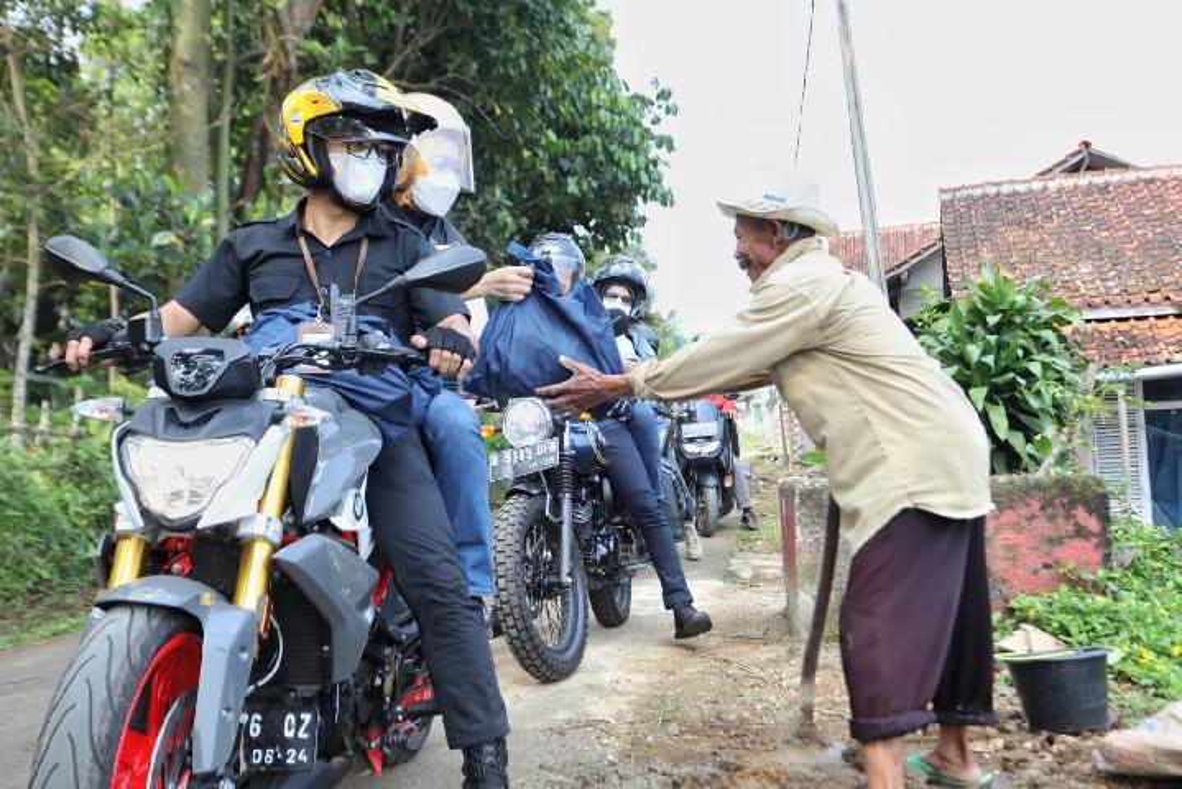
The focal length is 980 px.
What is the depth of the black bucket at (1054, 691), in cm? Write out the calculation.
Opposite edges: (1000, 657), (1108, 657)
Actual size ≈ 35.4 cm
Size in the image = 1108 - 1000 = 108 px
Distance from the camera = focal length × actual size / size in the image = 980 × 35.4 / 108 = 321.2 cm
